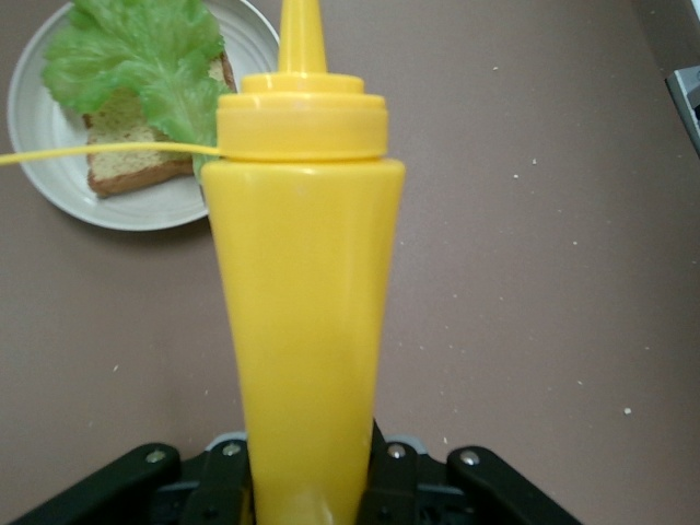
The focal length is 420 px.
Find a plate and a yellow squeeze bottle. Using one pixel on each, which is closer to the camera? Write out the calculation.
Plate: pixel (37, 123), depth: about 30.1 cm
Yellow squeeze bottle: pixel (302, 191), depth: about 6.5 cm
Compare the depths: 6.5 < 30.1
Answer: yellow squeeze bottle
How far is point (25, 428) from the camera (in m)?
0.280
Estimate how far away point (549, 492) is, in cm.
27.5
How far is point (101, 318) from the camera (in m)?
0.294
